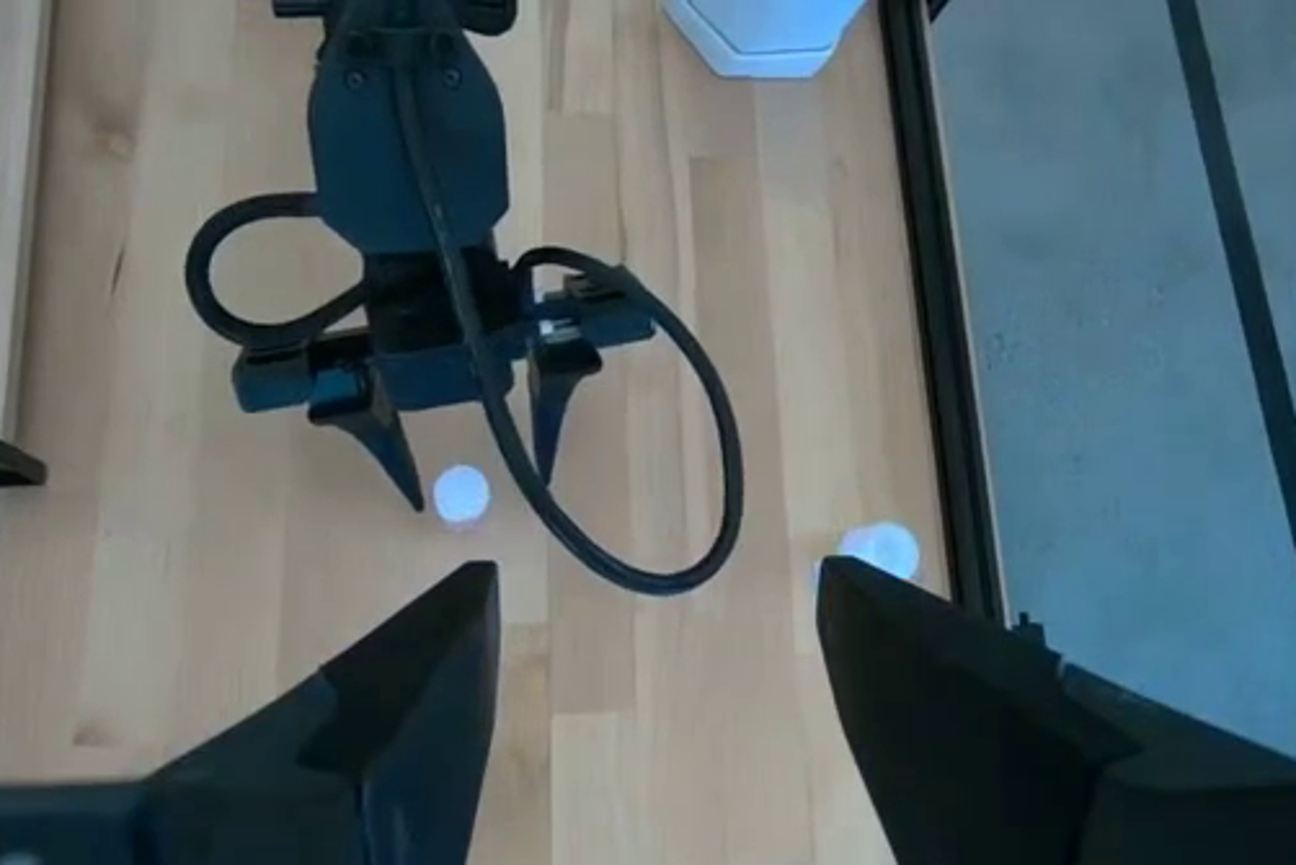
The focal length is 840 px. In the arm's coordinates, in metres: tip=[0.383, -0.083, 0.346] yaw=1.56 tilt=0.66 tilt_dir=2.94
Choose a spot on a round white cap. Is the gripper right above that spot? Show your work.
Round white cap: at (463, 486)
Spot straight below the gripper: (505, 683)
Gap right in the picture ≈ -0.026 m
Gap up in the picture ≈ 0.091 m
Picture right, in the arm's axes = (cos(yaw), sin(yaw)) = (cos(1.56), sin(1.56)) = (0.011, 1.000)
Picture up, in the arm's axes = (-sin(yaw), cos(yaw)) = (-1.000, 0.011)
Move = gap right × picture right + gap up × picture up = -0.026 × (0.011, 1.000) + 0.091 × (-1.000, 0.011) = (-0.091, -0.025) m
New position = tip + move = (0.383, -0.083) + (-0.091, -0.025) = (0.292, -0.108) m
Distance to move = √((-0.091)² + (-0.025)²) = 0.094 m
Lined up (within 0.02 m)? 0.094 ≥ 0.02, so no
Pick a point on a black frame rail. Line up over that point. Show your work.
Black frame rail: at (3, 466)
Spot straight below the gripper: (505, 683)
Gap right in the picture ≈ -0.245 m
Gap up in the picture ≈ 0.096 m
Picture right, in the arm's axes = (cos(yaw), sin(yaw)) = (cos(1.56), sin(1.56)) = (0.011, 1.000)
Picture up, in the arm's axes = (-sin(yaw), cos(yaw)) = (-1.000, 0.011)
Move = gap right × picture right + gap up × picture up = -0.245 × (0.011, 1.000) + 0.096 × (-1.000, 0.011) = (-0.099, -0.244) m
New position = tip + move = (0.383, -0.083) + (-0.099, -0.244) = (0.284, -0.327) m
Distance to move = √((-0.099)² + (-0.244)²) = 0.263 m
Lined up already (within 0.02 m)? 0.263 ≥ 0.02, so no
